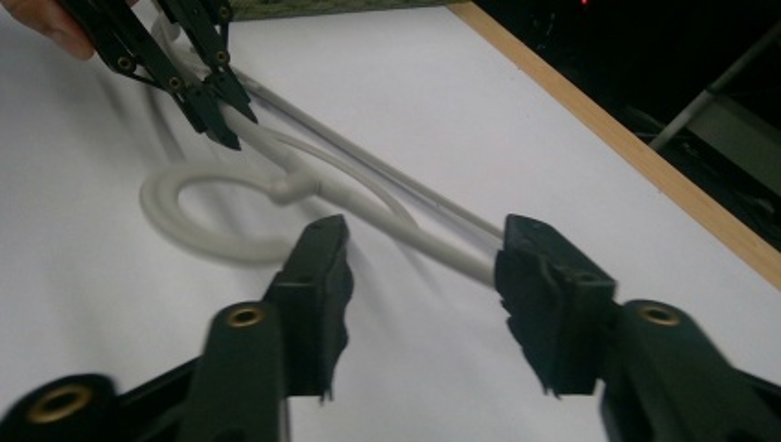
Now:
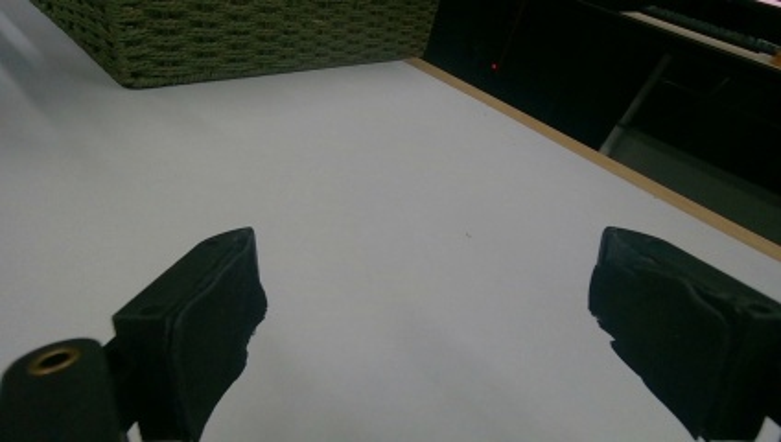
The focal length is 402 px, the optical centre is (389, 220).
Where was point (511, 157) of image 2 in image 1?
[517, 129]
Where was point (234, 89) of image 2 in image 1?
[265, 29]
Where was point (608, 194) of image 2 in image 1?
[606, 181]
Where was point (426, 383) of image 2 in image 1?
[350, 320]
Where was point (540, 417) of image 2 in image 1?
[434, 363]
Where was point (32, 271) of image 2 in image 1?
[77, 184]
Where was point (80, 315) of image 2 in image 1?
[106, 223]
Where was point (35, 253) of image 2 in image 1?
[81, 170]
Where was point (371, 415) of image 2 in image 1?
hidden
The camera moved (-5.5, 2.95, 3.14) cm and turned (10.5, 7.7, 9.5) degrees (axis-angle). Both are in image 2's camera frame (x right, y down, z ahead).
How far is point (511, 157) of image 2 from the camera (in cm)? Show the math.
In image 1: (517, 129)
Lens distortion: small
Corrected for the turn = (517, 129) rotated by (-10.5, -7.7, -9.5) degrees = (447, 191)
Parallax in x = 447 - 511 = -64 px
Pixels from centre = 447 - 389 = 58 px
Depth = (focal length * move right - pixels from centre * move ahead) / parallax = (402 * (-5.5) - 58 * 3.14) / (-64) = (-2211 - 182.12) / (-64) = -2393.12 / (-64) = 37.4 cm
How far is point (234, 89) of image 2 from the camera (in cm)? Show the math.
In image 1: (265, 29)
Lens distortion: small
Corrected for the turn = (265, 29) rotated by (-10.5, -7.7, -9.5) degrees = (189, 132)
Parallax in x = 189 - 234 = -45 px
Pixels from centre = 189 - 389 = -200 px
Depth = (focal length * move right - pixels from centre * move ahead) / parallax = (402 * (-5.5) - (-200) * 3.14) / (-45) = (-2211 - (-628)) / (-45) = -1583 / (-45) = 35.2 cm
